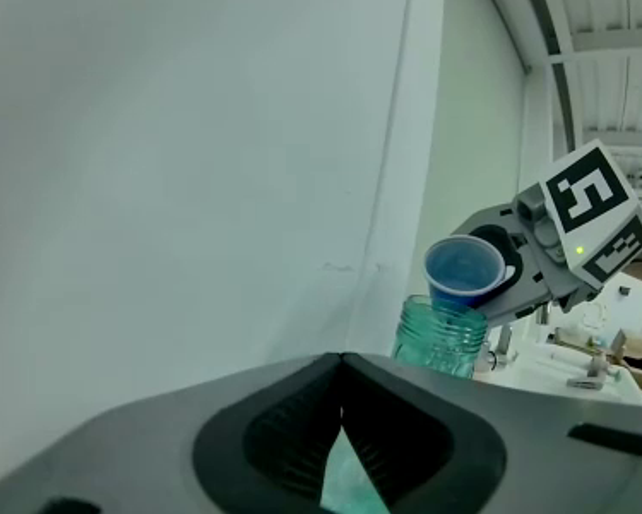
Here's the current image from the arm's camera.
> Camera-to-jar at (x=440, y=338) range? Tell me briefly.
Somewhere near 16.5 cm.
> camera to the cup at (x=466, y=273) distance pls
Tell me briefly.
Around 23.8 cm.
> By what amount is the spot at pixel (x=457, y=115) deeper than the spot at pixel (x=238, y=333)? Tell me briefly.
Something like 43.3 cm.
